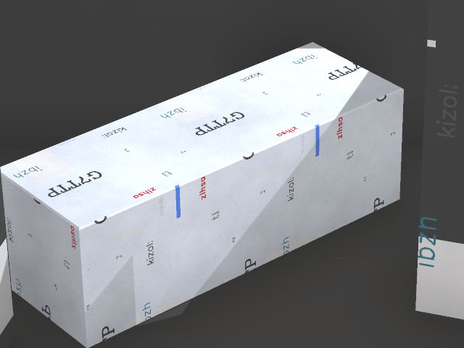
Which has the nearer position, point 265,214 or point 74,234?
point 74,234

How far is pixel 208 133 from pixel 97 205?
3.32 inches

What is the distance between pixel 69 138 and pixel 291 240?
16.4 cm

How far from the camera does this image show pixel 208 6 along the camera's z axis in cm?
100.1

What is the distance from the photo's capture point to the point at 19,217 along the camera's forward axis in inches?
35.10

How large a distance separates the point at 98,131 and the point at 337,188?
129 millimetres

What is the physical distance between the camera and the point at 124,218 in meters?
0.865

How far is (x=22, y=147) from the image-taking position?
3.439 feet

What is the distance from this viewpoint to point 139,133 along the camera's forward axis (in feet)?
3.029

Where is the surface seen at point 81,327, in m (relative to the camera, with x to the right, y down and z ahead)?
(-0.072, 0.073, 0.880)

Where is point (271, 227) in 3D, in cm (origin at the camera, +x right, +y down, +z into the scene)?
(2.0, 2.7, 93.5)

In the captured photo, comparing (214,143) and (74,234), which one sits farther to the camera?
(214,143)

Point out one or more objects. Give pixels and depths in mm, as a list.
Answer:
- box (199, 189): 890 mm

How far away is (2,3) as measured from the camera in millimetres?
1001

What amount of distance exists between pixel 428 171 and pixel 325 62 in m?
0.144

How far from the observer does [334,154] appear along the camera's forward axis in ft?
3.100

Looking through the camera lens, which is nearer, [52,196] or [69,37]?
[52,196]

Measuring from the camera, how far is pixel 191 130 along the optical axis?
3.033ft
